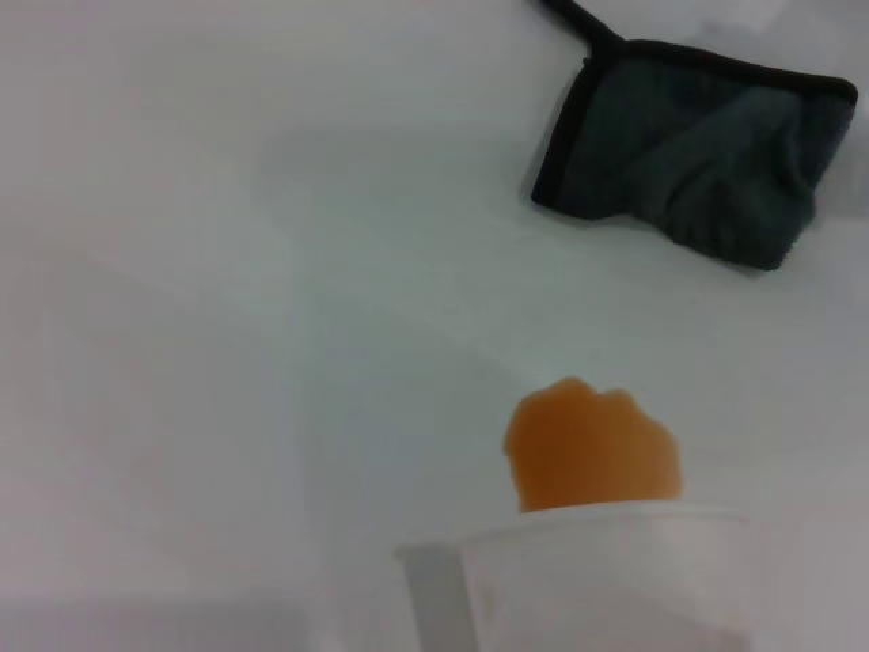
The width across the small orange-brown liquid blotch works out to 4.0 cm.
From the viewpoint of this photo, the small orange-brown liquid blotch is 26.5 cm away.
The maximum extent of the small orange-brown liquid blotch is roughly 5.6 cm.
